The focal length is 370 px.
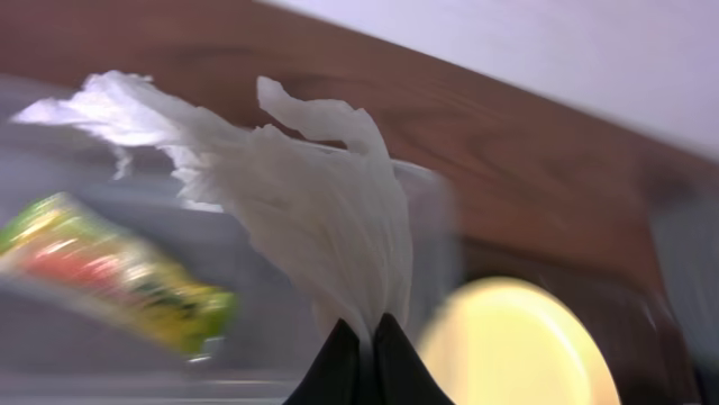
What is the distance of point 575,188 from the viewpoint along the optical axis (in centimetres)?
40.3

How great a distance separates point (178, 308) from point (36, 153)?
0.476 feet

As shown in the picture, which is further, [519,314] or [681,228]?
[681,228]

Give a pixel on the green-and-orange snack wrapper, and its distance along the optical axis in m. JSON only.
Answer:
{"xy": [112, 276], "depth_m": 0.213}

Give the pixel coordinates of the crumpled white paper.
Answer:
[303, 192]

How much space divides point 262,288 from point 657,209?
0.47m

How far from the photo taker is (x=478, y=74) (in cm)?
42.0

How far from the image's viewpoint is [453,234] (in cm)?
32.5

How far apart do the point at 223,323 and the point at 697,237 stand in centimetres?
49.9

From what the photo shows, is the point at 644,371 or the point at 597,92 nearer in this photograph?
the point at 644,371

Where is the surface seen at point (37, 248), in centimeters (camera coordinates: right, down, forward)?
(-18.6, 2.6, 20.7)

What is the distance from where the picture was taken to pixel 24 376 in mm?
199

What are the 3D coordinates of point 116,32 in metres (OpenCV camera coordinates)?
(-0.200, -0.139, 0.293)

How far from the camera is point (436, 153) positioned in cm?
35.6

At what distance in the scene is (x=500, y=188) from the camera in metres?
0.37

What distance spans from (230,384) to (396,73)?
312 mm

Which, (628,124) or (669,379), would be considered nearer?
(669,379)

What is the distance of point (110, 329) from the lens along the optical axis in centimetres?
21.9

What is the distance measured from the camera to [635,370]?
337 millimetres
